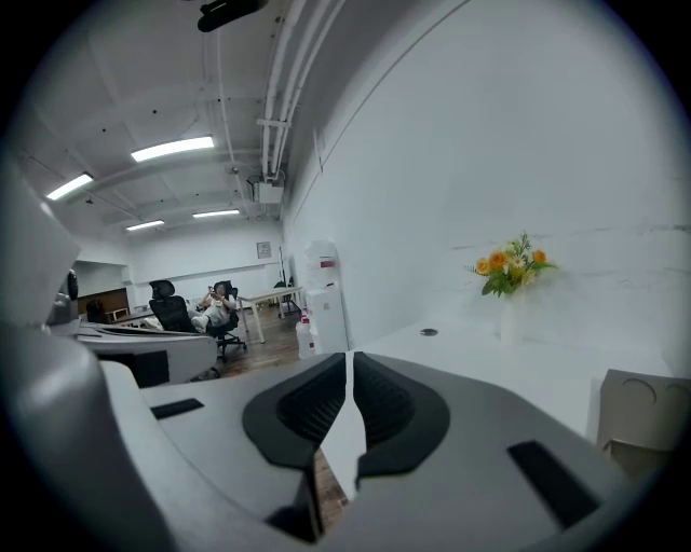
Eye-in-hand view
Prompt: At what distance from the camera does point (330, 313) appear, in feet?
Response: The distance from the camera to point (330, 313) is 4.8ft.

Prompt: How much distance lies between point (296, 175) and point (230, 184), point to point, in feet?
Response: The distance of point (296, 175) from point (230, 184) is about 6.1ft.

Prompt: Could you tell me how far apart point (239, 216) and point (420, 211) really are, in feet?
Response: A straight line from point (239, 216) to point (420, 211) would be 18.1ft long.

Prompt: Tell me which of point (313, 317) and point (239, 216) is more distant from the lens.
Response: Checking point (313, 317) against point (239, 216), the farther from the camera turns out to be point (239, 216).

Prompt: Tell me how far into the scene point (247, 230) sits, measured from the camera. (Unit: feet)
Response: Along the camera's viewing axis, point (247, 230) is 15.0ft out.

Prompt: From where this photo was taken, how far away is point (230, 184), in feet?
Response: The distance between the lens and point (230, 184) is 9.7ft.

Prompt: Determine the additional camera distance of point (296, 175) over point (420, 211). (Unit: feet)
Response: Taking point (420, 211) as the reference, point (296, 175) is farther away by 6.2ft.

